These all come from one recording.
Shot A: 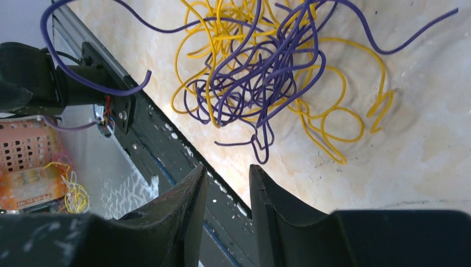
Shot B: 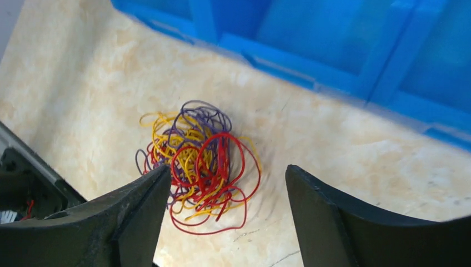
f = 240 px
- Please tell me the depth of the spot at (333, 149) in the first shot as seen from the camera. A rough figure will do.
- 17 cm.
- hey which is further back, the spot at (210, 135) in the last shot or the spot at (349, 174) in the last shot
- The spot at (210, 135) in the last shot.
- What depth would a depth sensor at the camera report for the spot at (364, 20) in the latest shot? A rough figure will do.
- 23 cm.
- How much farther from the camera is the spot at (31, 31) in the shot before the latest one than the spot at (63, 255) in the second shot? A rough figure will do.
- 49 cm.
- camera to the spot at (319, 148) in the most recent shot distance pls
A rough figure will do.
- 23 cm.
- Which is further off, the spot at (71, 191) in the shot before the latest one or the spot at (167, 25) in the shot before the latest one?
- The spot at (71, 191) in the shot before the latest one.
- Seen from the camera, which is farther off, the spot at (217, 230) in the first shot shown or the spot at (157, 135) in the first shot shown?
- The spot at (157, 135) in the first shot shown.
